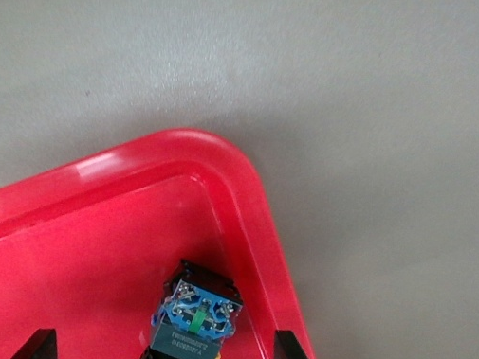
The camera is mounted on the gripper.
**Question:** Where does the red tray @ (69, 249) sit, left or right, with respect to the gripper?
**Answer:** The red tray @ (69, 249)? left.

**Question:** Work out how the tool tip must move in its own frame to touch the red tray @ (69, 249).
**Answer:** You'd move 54 mm to the left, 32 mm up and 34 mm forward.

